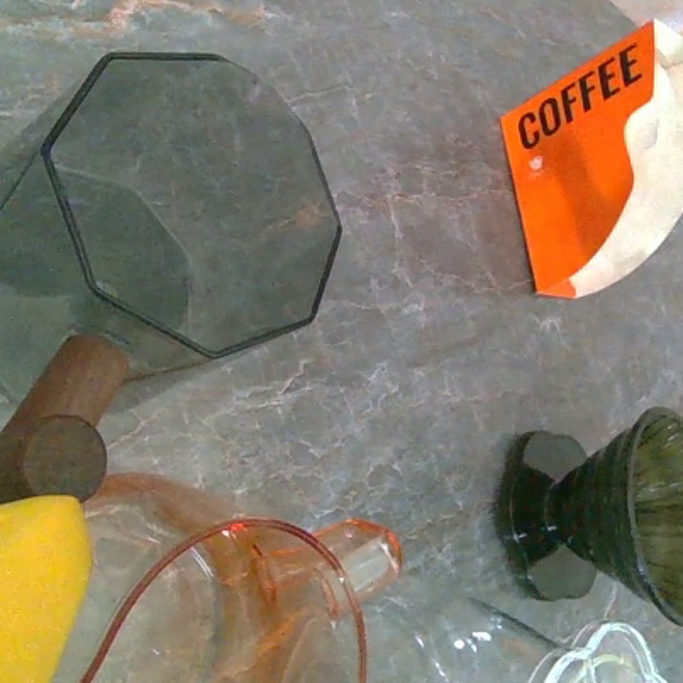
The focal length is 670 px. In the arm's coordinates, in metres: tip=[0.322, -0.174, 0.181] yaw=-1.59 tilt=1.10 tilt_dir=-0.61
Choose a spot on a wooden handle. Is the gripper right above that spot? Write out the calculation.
Wooden handle: at (80, 382)
Going straight down, the gripper lands at: (11, 540)
Offset right in the picture: about -0.017 m, ignoring height (the point only appears right of the landing spot because of the viewpoint)
Offset up in the picture: about 0.034 m
Picture right, in the arm's axes = (cos(yaw), sin(yaw)) = (cos(-1.59), sin(-1.59)) = (-0.019, -1.000)
Picture up, in the arm's axes = (-sin(yaw), cos(yaw)) = (1.000, -0.019)
Move = offset right * picture right + offset up * picture up = -0.017 * (-0.019, -1.000) + 0.034 * (1.000, -0.019) = (0.034, 0.016) m
Target = tip + move = (0.322, -0.174) + (0.034, 0.016) = (0.356, -0.158) m
Distance to move = sqrt(0.034^2 + 0.016^2) = 0.038 m
Lined up (within 0.02 m)? 0.038 >= 0.02, so no
